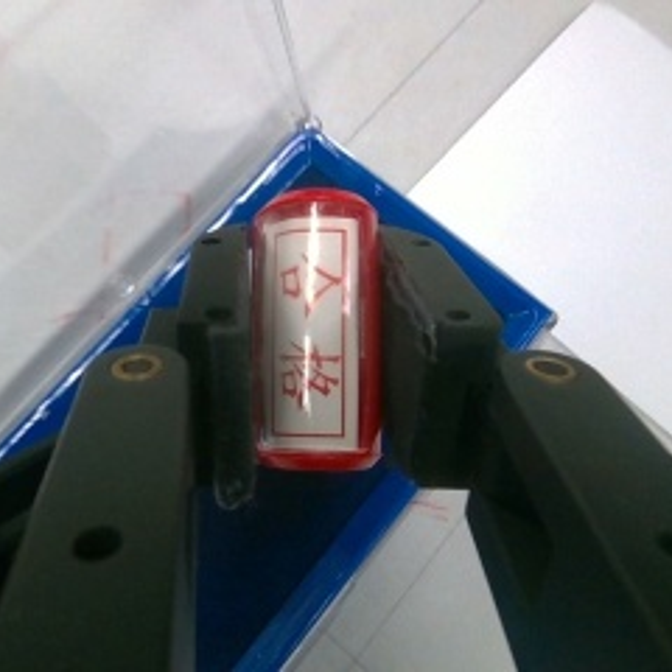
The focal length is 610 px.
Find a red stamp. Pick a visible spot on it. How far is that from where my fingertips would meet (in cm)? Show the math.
Where the fingertips would meet: at (295, 310), depth ≈ 10.8 cm
Red stamp: at (315, 337), depth ≈ 10.1 cm
Forward = object depth − fingertip depth = 10.1 − 10.8 = -0.7 cm
Right of the fingertips ≈ 0.3 cm
Down from the fingertips ≈ 0.5 cm
Straight-line distance = √(forward² + right² + down²) = √((-0.7)² + 0.3² + 0.5²) = 0.9 cm
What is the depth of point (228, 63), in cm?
18.9
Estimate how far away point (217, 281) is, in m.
0.095
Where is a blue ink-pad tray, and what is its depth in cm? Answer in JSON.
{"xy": [348, 541], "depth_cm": 14.2}
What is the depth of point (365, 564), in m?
0.155
